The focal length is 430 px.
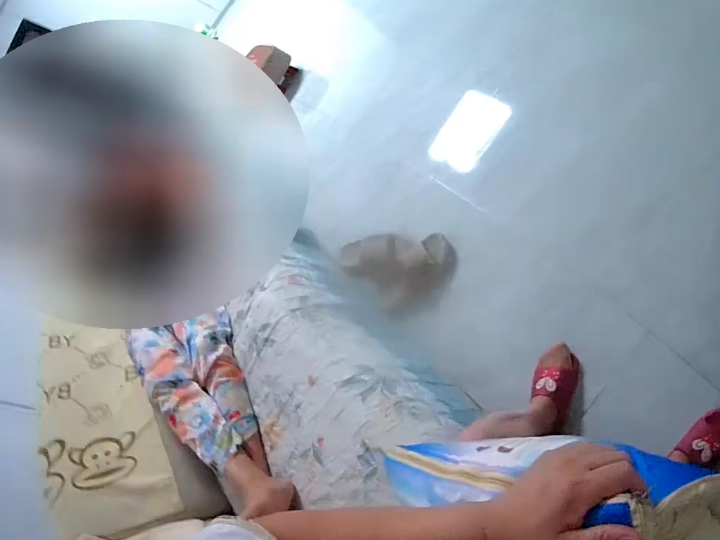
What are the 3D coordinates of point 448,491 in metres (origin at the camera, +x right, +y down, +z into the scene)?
(0.083, 0.216, 0.376)

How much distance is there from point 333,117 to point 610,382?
1.638 m

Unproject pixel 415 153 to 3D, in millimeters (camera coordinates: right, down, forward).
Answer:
(197, -424, 1527)

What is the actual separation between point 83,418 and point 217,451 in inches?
23.16

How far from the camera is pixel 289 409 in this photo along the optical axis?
0.866 metres

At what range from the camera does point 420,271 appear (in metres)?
1.199

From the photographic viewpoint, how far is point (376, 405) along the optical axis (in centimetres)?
74.2

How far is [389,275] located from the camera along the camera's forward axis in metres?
1.241

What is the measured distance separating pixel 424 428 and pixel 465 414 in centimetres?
11.3

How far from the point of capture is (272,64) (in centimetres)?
209.2

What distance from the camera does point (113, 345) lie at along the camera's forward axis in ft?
4.283

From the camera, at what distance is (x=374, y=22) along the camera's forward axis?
6.940 ft

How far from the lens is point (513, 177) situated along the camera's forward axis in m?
1.157

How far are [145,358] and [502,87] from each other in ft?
4.643

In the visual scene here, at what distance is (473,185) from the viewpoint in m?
1.253

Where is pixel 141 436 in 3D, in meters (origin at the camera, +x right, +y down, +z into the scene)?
(-0.646, 0.471, 1.075)
